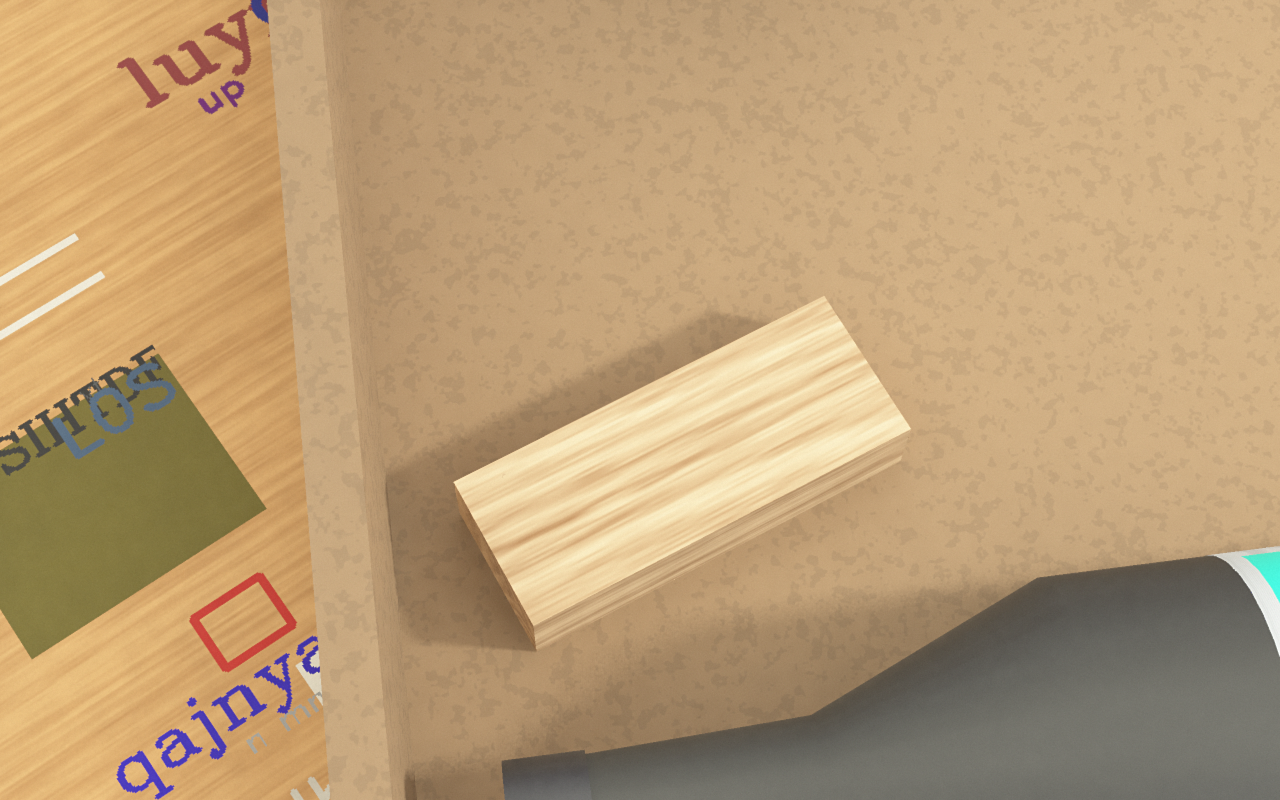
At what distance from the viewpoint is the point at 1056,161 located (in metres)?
0.539

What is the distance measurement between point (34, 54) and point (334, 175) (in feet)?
0.464

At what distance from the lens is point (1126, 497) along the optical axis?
0.503 metres

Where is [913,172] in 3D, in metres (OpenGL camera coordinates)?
(0.069, 0.057, -0.538)

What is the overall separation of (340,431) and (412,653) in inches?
3.02

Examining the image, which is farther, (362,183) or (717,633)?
(362,183)

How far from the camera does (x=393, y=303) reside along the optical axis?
0.522 metres

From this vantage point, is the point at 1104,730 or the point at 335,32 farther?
the point at 335,32

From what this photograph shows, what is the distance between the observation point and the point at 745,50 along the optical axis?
552mm

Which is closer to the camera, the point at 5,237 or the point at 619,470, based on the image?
the point at 619,470

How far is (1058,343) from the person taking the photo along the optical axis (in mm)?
519

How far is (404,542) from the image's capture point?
497mm

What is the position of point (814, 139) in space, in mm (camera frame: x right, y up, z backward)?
(44, 66, -541)

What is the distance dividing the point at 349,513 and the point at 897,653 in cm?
13.8

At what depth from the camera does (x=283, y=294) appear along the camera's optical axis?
526 mm

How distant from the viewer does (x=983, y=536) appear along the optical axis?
0.499m

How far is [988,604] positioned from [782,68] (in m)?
0.151

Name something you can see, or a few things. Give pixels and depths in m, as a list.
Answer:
- block (680, 471): 0.484 m
